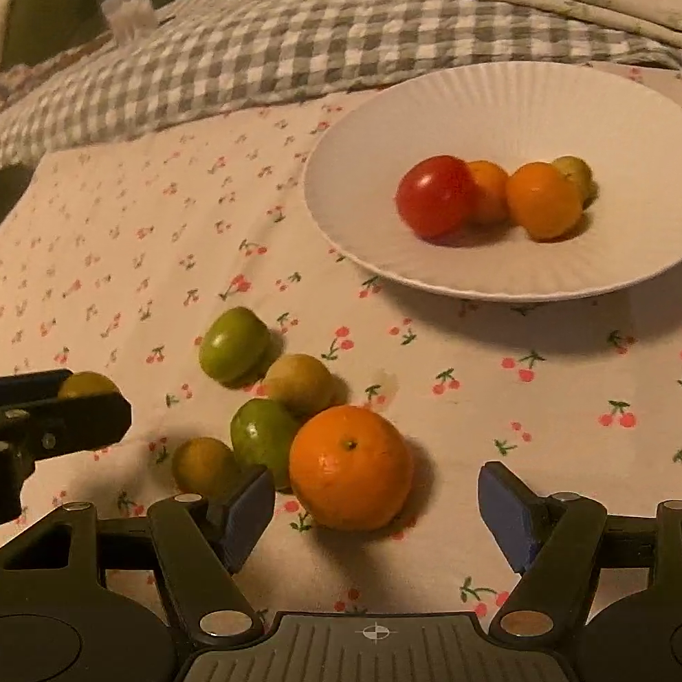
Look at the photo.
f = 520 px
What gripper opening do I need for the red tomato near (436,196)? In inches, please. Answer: ~1.4 in.
